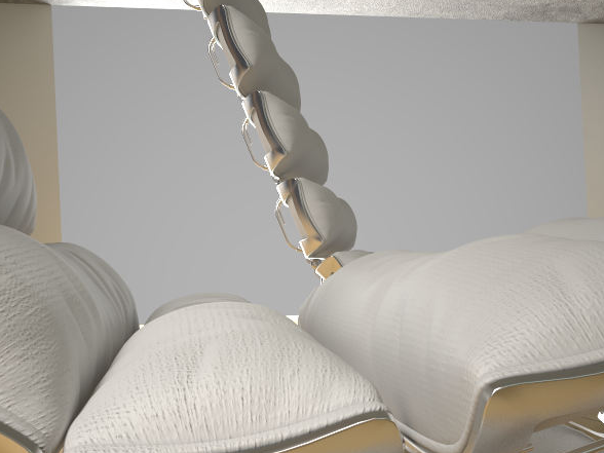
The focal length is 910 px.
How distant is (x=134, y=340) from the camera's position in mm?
422

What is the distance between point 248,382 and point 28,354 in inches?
3.2

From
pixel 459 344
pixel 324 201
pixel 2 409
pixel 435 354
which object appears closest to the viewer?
pixel 2 409

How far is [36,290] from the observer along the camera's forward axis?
0.37 metres

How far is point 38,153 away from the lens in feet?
22.3

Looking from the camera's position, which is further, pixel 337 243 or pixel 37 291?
pixel 337 243

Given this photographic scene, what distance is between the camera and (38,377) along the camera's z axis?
326 mm

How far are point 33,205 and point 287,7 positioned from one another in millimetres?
6727

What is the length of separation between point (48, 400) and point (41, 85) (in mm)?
6856

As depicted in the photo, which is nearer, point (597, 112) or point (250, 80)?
point (250, 80)

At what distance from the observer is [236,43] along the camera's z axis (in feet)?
5.06

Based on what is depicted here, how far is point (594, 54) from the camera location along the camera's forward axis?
326 inches

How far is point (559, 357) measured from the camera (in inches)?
13.4

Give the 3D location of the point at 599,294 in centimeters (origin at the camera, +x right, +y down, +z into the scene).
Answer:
(11, 3, 35)

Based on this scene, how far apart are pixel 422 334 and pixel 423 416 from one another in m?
0.04

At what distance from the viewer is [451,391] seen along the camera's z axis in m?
0.37

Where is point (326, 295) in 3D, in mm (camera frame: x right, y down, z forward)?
(19, 56, 737)

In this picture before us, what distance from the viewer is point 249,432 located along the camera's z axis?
1.06 feet

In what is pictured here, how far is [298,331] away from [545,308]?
11 cm

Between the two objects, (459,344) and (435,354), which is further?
(435,354)

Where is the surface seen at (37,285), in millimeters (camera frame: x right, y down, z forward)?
(-110, 24, 376)

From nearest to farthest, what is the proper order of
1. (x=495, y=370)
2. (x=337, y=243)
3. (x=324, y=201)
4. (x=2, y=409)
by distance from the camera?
(x=2, y=409) → (x=495, y=370) → (x=324, y=201) → (x=337, y=243)

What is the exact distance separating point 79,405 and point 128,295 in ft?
1.12
